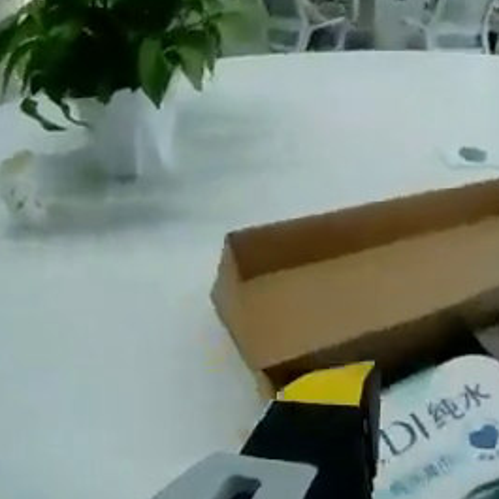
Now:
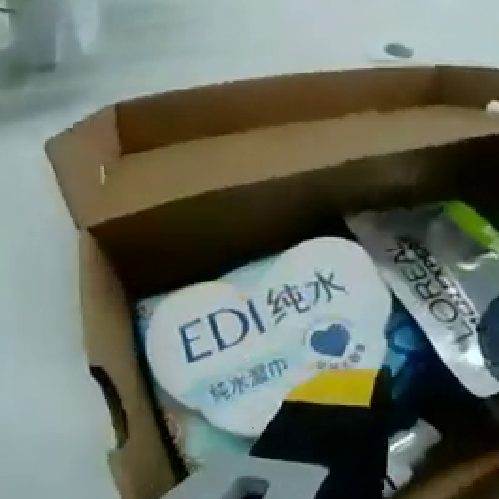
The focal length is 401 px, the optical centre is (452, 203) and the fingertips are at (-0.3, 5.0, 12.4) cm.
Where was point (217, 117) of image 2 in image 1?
[330, 243]
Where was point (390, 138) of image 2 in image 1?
out of view
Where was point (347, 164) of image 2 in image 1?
[477, 295]
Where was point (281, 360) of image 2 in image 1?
[447, 457]
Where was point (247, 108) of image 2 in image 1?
[357, 233]
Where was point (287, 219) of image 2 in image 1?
[425, 338]
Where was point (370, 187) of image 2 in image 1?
[493, 307]
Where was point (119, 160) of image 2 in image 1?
[243, 288]
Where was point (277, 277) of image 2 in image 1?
[433, 393]
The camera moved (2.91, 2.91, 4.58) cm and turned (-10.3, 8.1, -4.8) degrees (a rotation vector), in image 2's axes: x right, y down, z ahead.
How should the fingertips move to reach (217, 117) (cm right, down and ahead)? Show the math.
Same point in image 1: (330, 243)
Lens distortion: too large to triangulate
Depth ~ 25.8 cm
Right of the camera ~ -17.6 cm
Down from the camera ~ -6.4 cm
From the fingertips = (right, down, depth) - fingertips = (-17.6, -6.4, 25.8) - (-0.3, 5.0, 12.4) = (-17.3, -11.4, 13.4) cm
Would the fingertips close on that exact spot? no
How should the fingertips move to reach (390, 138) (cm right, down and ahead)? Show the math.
Same point in image 1: out of view, so can't triangulate
Depth ~ 22.6 cm
Right of the camera = (x - centre x) * depth / focal length = (390 - 452) * 22.6 / 401 = -3.5 cm
Down from the camera = (y - centre y) * depth / focal length = (138 - 203) * 22.6 / 401 = -3.7 cm
From the fingertips = (right, down, depth) - fingertips = (-3.5, -3.7, 22.6) - (-0.3, 5.0, 12.4) = (-3.2, -8.7, 10.2) cm
Would the fingertips close on that exact spot? no
